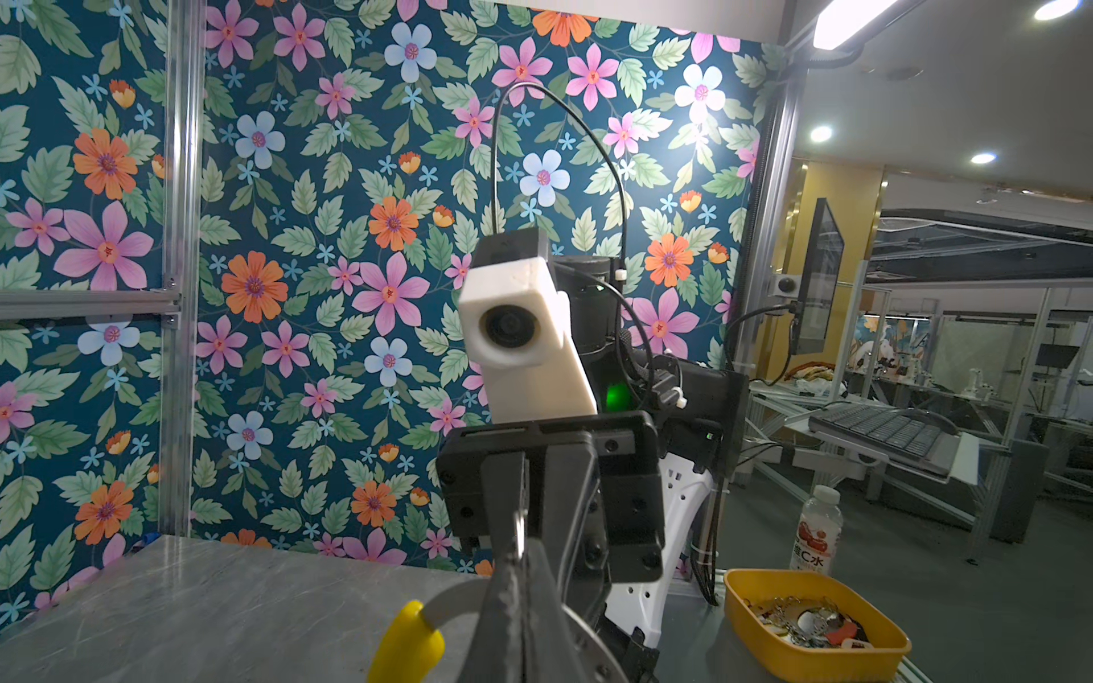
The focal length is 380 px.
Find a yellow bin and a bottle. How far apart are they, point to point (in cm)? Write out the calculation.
Yellow bin: at (776, 650), depth ≈ 55.7 cm
Bottle: at (821, 518), depth ≈ 75.3 cm
Difference in the image plane ≈ 24.0 cm
Depth difference = 75.3 - 55.7 = 19.6 cm
Total distance = √(difference in the image plane² + depth difference²) = √(24.0² + 19.6²) = 31.0 cm
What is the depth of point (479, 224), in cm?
69.2
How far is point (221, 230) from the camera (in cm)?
69.3
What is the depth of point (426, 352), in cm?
72.1
